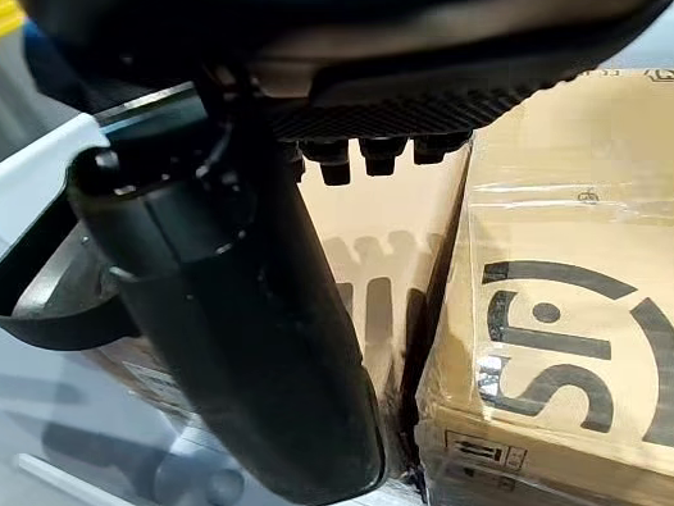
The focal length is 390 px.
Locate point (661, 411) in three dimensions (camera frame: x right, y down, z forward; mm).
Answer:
(103, 51, 118)

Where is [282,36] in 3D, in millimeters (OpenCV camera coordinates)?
(-6, -25, 47)

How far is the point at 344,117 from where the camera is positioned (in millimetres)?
62

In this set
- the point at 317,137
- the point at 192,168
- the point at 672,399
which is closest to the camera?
the point at 192,168

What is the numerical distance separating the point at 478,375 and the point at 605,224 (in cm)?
9.3

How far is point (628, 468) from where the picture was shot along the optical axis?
0.113m

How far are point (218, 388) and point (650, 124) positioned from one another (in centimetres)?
24.7

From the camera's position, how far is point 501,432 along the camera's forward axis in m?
0.128

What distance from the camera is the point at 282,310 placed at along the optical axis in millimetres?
60

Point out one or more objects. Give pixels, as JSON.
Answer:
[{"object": "printed box", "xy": [590, 314]}, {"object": "plain box", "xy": [372, 249]}]

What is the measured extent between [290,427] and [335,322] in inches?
0.87

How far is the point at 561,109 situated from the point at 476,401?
0.589ft

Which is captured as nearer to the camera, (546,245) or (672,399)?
(672,399)

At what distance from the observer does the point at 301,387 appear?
0.067 meters

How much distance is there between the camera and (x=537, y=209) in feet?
0.600

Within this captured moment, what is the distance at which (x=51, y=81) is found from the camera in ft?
0.163

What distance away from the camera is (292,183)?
62 mm

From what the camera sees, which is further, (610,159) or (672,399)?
(610,159)
